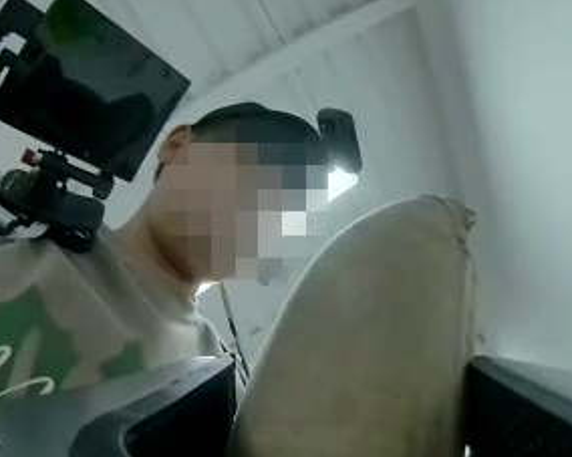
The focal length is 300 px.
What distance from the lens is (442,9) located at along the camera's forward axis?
43.90 inches

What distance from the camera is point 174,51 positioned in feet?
4.423

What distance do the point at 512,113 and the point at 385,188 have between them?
1.068m

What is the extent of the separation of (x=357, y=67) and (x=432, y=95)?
1.896ft

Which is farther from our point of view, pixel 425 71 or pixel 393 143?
pixel 393 143

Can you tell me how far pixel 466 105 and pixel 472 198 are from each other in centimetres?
84.3

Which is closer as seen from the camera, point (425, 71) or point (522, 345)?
point (425, 71)

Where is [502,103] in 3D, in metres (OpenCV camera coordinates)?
(1.014, -0.599, 1.143)

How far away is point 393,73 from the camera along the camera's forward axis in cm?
161.7

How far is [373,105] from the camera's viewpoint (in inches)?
67.80

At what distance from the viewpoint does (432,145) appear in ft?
6.439

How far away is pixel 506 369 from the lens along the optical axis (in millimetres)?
62

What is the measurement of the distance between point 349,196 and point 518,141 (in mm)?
1144

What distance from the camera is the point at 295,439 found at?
0.066m

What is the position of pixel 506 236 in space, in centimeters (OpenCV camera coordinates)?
(157.7, 7.5, 183.0)

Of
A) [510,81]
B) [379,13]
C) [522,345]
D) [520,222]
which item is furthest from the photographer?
[522,345]

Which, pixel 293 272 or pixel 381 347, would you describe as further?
pixel 293 272

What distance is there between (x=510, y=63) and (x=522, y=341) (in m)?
3.052

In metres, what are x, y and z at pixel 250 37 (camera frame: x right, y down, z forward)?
(-0.206, -0.957, 1.384)

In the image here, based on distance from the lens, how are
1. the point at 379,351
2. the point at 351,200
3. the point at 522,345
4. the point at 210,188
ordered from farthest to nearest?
the point at 522,345
the point at 351,200
the point at 210,188
the point at 379,351

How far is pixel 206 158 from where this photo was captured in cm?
34.2

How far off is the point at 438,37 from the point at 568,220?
1.181 metres

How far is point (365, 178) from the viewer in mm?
2015
